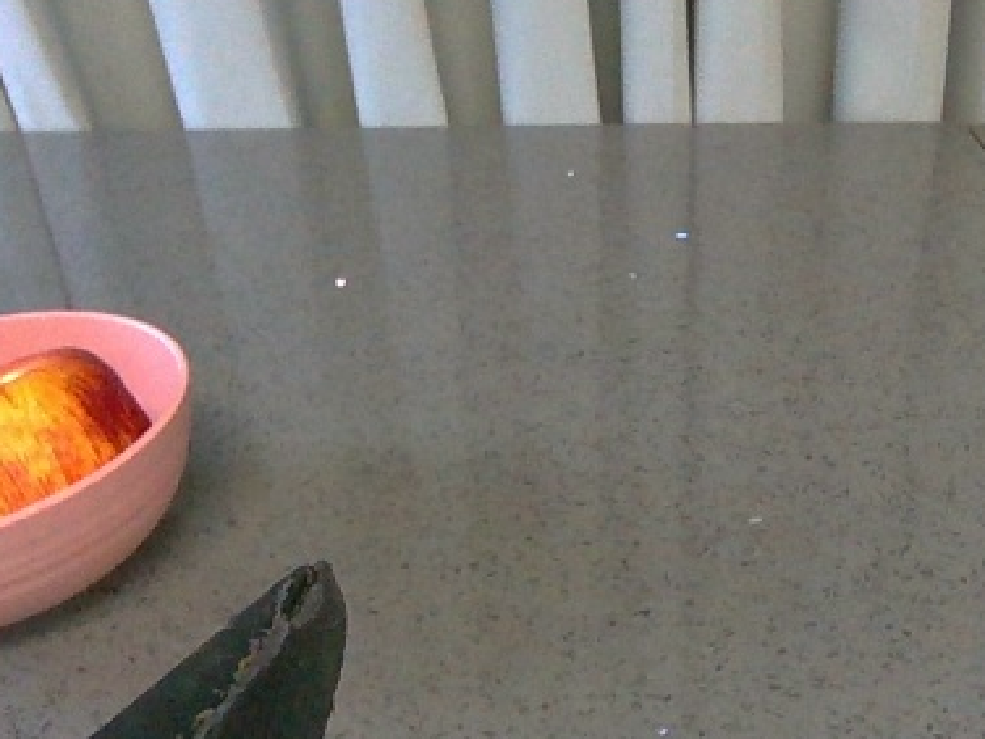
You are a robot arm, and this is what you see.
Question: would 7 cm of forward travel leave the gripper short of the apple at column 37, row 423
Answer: Yes

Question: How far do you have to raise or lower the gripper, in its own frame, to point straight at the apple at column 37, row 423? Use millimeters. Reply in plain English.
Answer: The up/down move of the end effector in its own frame that lines it up with the apple at column 37, row 423 is 98 mm down.

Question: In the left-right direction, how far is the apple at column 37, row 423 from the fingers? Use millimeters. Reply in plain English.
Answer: I need to move sideways to line up with the apple at column 37, row 423, and the move is 185 mm left.

